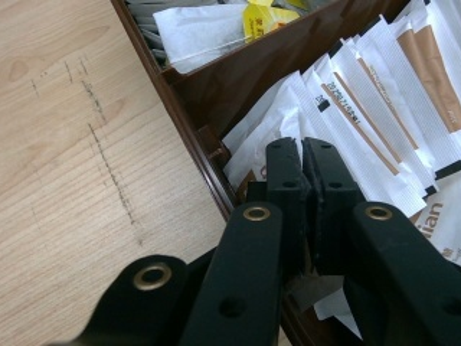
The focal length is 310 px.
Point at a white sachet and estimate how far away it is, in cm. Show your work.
Pixel: (200, 30)
Opposite edges: (163, 41), (244, 36)
Apparent span = √((244 - 163)² + (41 - 36)²) = 81 px
Actual span ≈ 3.2 cm
Distance from the camera = focal length × actual span / apparent span = 310 × 3.2 / 81 = 12.2 cm
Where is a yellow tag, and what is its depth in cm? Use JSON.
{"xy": [264, 18], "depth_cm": 13.2}
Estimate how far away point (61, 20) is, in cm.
19.7
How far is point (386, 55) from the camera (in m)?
0.118
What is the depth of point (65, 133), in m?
0.165
